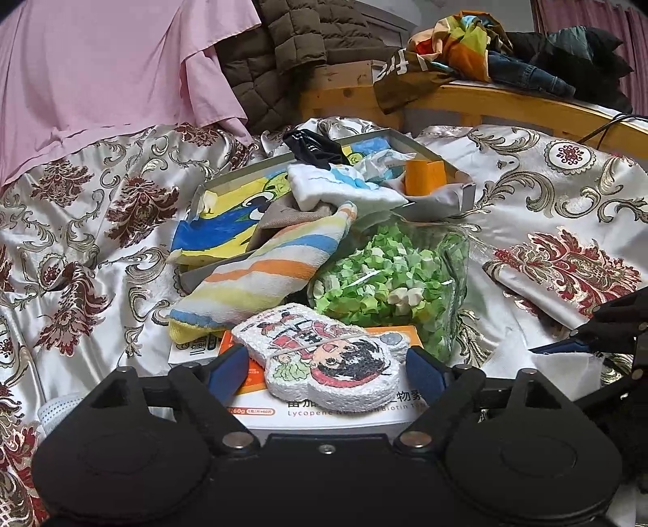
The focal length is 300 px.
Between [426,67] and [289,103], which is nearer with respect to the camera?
[426,67]

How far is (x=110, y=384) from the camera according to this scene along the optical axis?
0.076 metres

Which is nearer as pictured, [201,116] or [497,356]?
[497,356]

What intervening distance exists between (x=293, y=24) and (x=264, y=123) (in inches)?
12.06

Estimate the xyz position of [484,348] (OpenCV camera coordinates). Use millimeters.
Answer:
(116, 51, 200)

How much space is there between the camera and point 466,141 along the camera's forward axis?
403mm

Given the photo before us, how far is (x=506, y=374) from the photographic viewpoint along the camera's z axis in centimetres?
17.8

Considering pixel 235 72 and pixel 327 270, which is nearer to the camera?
pixel 327 270

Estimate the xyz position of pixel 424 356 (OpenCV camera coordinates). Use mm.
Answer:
(43, 34, 128)

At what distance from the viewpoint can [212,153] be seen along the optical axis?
0.621m

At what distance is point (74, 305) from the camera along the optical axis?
23.1 centimetres

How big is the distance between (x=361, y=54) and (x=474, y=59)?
1.390ft

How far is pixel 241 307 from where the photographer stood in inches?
7.51

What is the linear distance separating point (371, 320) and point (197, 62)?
852 millimetres

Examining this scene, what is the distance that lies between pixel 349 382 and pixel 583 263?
0.314 m

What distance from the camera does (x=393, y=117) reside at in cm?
60.4

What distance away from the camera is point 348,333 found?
0.166 meters

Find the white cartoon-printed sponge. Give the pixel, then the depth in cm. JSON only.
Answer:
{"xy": [324, 353], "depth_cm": 15.2}
